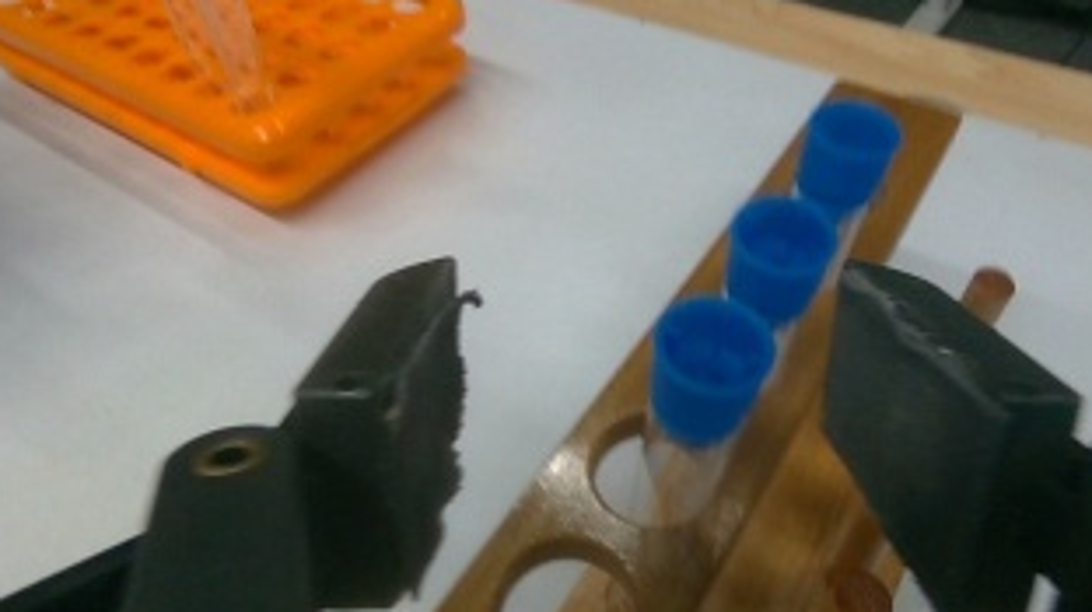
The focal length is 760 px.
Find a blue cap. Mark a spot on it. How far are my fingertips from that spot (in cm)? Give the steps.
Where the fingertips would meet: pixel (629, 323), depth ≈ 11.2 cm
Blue cap: pixel (712, 337), depth ≈ 10.5 cm
Forward = object depth − fingertip depth = 10.5 − 11.2 = -0.7 cm
Right of the fingertips ≈ 1.1 cm
Down from the fingertips ≈ 0.2 cm
Straight-line distance = √(forward² + right² + down²) = √((-0.7)² + 1.1² + 0.2²) = 1.3 cm
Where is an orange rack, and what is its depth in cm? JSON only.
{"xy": [355, 26], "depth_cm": 32.7}
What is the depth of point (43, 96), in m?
0.39
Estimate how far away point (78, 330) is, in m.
0.28
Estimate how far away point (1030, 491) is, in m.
0.07
